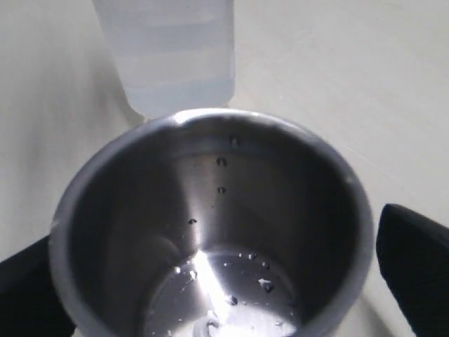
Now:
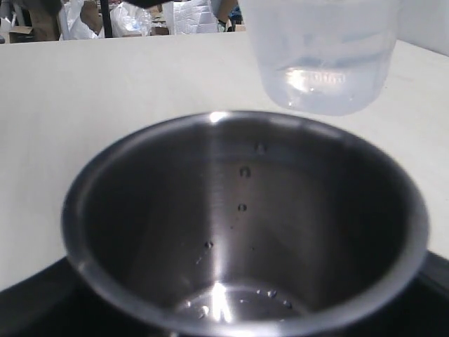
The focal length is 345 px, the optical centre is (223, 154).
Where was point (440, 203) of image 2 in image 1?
[416, 143]
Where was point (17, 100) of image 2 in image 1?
out of view
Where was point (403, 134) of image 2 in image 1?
[386, 72]
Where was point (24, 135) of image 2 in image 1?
[12, 103]
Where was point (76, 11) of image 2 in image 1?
out of view
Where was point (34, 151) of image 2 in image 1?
[25, 119]
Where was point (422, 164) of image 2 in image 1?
[403, 104]
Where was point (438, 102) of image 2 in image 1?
[425, 32]
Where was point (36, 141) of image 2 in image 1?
[25, 108]
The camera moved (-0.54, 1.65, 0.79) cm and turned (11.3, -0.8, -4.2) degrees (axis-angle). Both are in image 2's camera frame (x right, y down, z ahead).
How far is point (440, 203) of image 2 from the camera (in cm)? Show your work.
Same point in image 1: (416, 143)
Lens distortion: small
With the camera's turn undone = (416, 143) rotated by (-11.3, 0.8, 4.2) degrees = (424, 227)
Parallax in y = 227 - 203 = 24 px
Pixels from centre = 227 - 154 = 73 px
Depth = (focal length × move down - pixels from centre × move ahead) / parallax = (345 × 1.65 - 73 × 0.79) / 24 = (569.25 - 57.67) / 24 = 511.58 / 24 = 21.3 cm
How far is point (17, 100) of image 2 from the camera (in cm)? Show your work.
Same point in image 1: out of view, so can't triangulate
Depth by eye ≈ 31.3 cm
